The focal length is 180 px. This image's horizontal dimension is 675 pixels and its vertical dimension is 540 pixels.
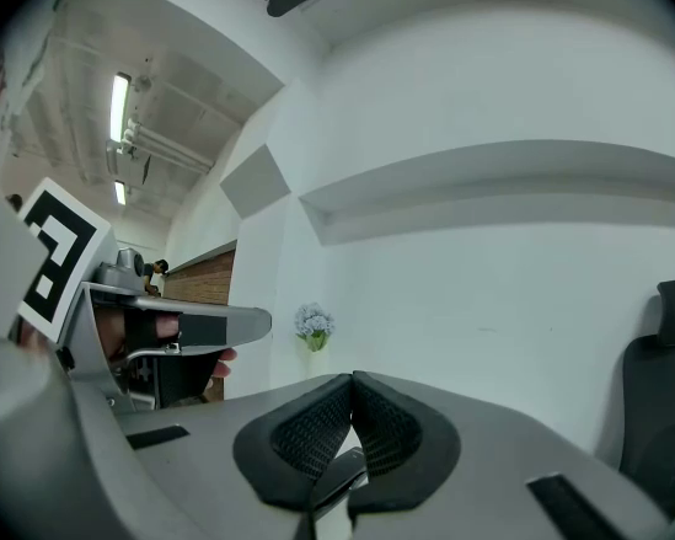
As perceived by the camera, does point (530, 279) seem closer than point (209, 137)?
Yes

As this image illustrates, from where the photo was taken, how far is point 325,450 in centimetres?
7.1

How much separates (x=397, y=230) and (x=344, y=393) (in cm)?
57.4

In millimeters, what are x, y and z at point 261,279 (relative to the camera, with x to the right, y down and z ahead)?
(-278, 34, 658)

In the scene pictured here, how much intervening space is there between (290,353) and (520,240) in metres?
0.788

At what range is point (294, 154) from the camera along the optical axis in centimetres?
66.9

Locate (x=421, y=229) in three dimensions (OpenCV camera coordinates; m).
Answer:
(0.261, -0.131, 0.544)

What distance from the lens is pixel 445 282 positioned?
1.540 ft

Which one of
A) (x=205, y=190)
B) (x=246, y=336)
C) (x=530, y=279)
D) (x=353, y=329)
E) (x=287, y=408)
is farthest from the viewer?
(x=205, y=190)

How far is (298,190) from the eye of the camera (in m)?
0.681

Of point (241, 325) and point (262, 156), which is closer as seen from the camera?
point (241, 325)

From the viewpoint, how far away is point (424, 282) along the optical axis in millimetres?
506

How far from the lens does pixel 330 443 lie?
0.244 feet

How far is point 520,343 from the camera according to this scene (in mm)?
317

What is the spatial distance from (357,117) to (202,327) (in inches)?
31.31

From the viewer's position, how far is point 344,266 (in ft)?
2.250

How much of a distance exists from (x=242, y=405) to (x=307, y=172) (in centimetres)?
74.8

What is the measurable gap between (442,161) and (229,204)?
1375 mm

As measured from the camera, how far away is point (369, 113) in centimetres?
55.8

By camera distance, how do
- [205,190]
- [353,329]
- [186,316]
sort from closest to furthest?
[186,316]
[353,329]
[205,190]

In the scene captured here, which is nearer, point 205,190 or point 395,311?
point 395,311

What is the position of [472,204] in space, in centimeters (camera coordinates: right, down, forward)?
(40.1, -20.3, 46.0)

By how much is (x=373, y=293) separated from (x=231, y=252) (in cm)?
118.1
